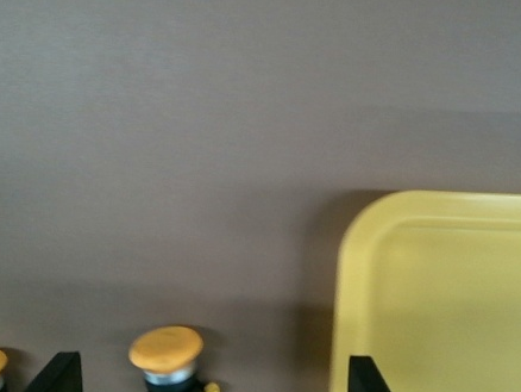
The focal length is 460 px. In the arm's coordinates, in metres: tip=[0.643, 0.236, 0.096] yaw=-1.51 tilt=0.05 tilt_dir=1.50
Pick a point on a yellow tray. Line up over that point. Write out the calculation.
Yellow tray: at (485, 328)
Where the gripper would land: (238, 284)
Offset right in the picture ≈ 0.141 m
Offset up in the picture ≈ -0.026 m
Picture right, in the arm's axes = (cos(yaw), sin(yaw)) = (cos(-1.51), sin(-1.51)) = (0.061, -0.998)
Picture up, in the arm's axes = (-sin(yaw), cos(yaw)) = (0.998, 0.061)
Move = offset right × picture right + offset up × picture up = 0.141 × (0.061, -0.998) + (-0.026) × (0.998, 0.061) = (-0.017, -0.142) m
Goal = tip + move = (0.643, 0.236) + (-0.017, -0.142) = (0.626, 0.094) m
Distance to move = √((-0.017)² + (-0.142)²) = 0.143 m
Lined up before the move (within 0.02 m)? 0.143 ≥ 0.02, so no
